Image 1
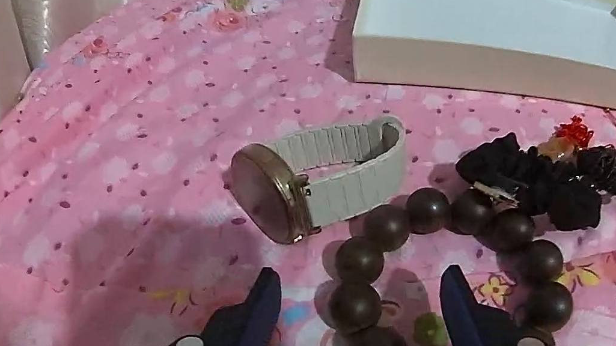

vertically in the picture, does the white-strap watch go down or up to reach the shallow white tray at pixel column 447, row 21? up
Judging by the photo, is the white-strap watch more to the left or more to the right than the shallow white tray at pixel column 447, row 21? left
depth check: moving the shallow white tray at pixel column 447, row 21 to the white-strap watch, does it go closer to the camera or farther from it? closer
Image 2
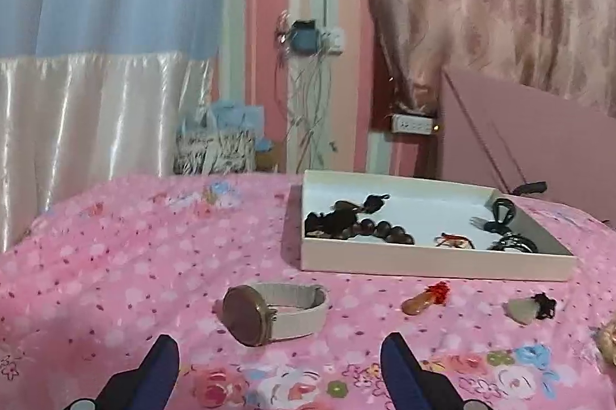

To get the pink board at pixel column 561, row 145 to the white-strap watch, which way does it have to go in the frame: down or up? down
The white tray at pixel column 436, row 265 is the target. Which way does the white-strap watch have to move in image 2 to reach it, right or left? right
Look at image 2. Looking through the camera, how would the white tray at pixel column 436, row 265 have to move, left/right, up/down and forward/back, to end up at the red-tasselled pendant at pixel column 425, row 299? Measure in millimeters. 27 left, 28 down, 33 back
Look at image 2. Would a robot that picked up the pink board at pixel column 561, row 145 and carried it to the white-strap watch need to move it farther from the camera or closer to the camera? closer
